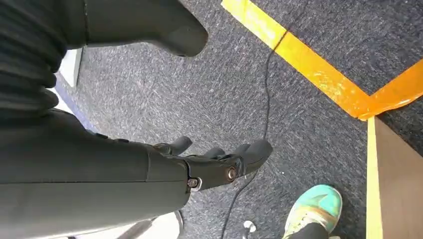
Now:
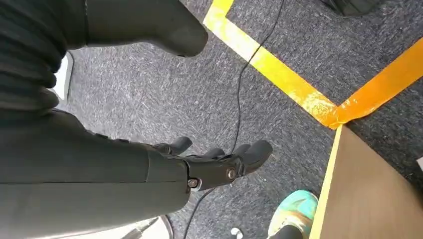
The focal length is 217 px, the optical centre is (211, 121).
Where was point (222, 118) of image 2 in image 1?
[238, 107]
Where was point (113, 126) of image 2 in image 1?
[123, 114]
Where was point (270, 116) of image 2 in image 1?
[291, 105]
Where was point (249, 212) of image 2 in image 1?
[264, 206]
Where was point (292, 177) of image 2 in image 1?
[312, 171]
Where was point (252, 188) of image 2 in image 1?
[268, 181]
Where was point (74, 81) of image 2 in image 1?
[84, 68]
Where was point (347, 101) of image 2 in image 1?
[382, 90]
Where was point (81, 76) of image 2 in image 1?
[91, 62]
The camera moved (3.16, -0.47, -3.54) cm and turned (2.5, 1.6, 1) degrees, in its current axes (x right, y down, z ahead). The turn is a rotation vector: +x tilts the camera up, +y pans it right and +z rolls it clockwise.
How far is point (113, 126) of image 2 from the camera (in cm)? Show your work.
Match in image 1: (123, 114)
Lens distortion: small
Without the rotation = (123, 114) rotated by (-2.5, -1.6, -1) degrees = (116, 125)
Shift in x = 116 - 113 = 3 px, too small to triangulate
Estimated depth ≈ 109.7 cm
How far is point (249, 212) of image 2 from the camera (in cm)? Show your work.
Match in image 1: (264, 206)
Lens distortion: small
Without the rotation = (264, 206) rotated by (-2.5, -1.6, -1) degrees = (260, 216)
Shift in x = 260 - 249 = 11 px
Pixels from centre = 260 - 211 = 49 px
Depth = (focal length · move right - pixels from centre · move ahead) / shift = (217 · 3.16 - 49 · (-3.54)) / 11 = (685.72 - (-173.46)) / 11 = 859.18 / 11 = 78.1 cm
